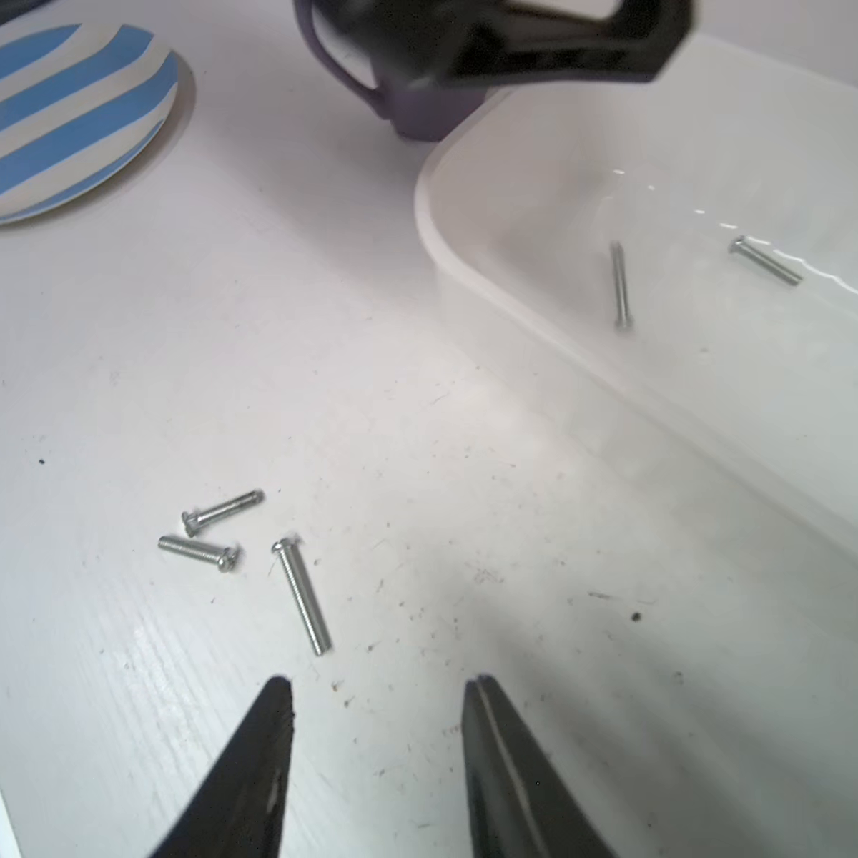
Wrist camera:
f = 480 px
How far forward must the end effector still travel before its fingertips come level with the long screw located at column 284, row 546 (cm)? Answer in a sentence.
The approach depth from the fingertips to the long screw located at column 284, row 546 is about 8.9 centimetres.
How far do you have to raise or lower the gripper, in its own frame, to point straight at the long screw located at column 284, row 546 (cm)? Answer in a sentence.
The up/down move of the end effector in its own frame that lines it up with the long screw located at column 284, row 546 is 3.8 centimetres down.
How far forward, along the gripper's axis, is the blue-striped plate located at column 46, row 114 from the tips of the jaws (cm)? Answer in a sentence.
Along where the gripper points, the separation between its tips and the blue-striped plate located at column 46, row 114 is 32.6 centimetres.
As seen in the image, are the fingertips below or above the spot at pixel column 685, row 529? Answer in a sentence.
The fingertips appear below the spot at pixel column 685, row 529 in the image.
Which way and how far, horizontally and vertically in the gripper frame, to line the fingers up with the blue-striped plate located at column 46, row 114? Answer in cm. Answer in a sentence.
The sideways and vertical offset from the gripper's axis to the blue-striped plate located at column 46, row 114 is 23.2 centimetres to the left and 11.9 centimetres up.
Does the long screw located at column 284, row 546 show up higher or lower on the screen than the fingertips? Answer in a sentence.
In the photo, the long screw located at column 284, row 546 appears higher than the fingertips.
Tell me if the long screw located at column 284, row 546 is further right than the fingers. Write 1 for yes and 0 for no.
0
